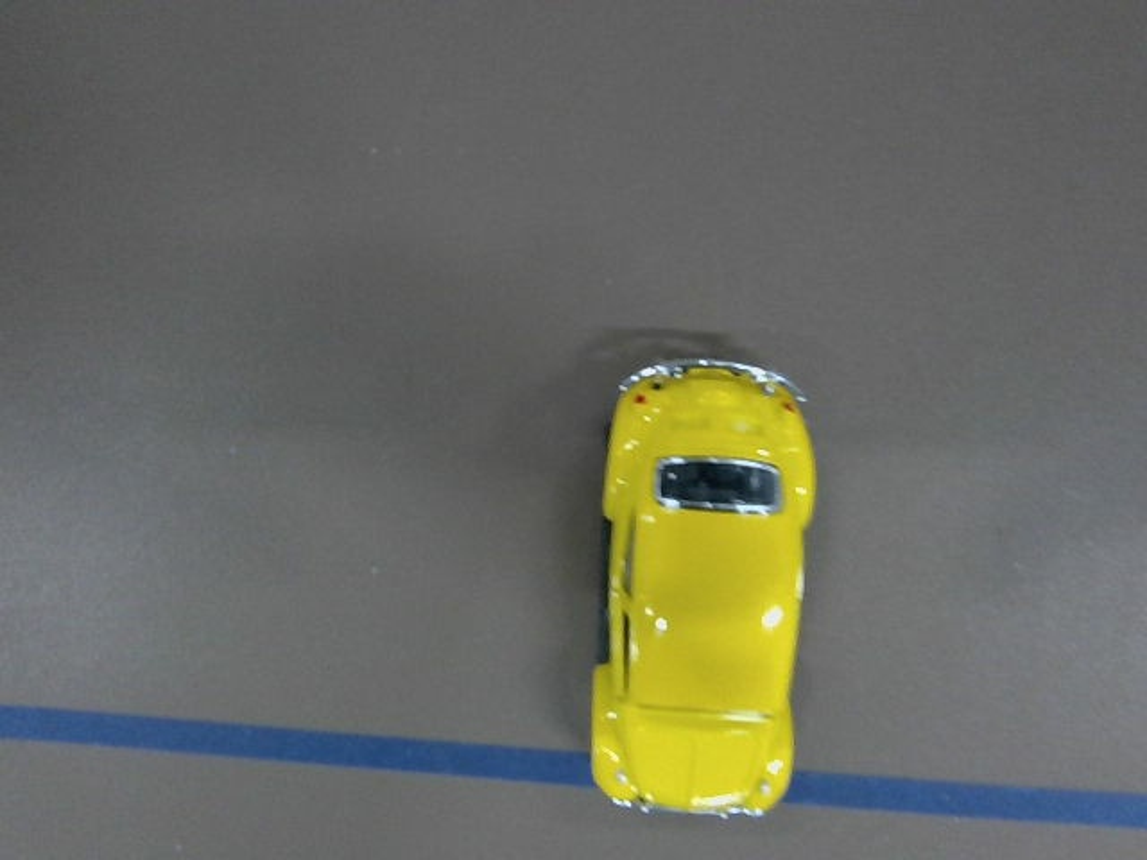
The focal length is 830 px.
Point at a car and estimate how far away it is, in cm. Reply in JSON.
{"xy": [710, 466], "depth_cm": 16.8}
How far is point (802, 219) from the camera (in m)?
0.190
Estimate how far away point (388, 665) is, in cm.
21.2
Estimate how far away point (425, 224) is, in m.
0.194
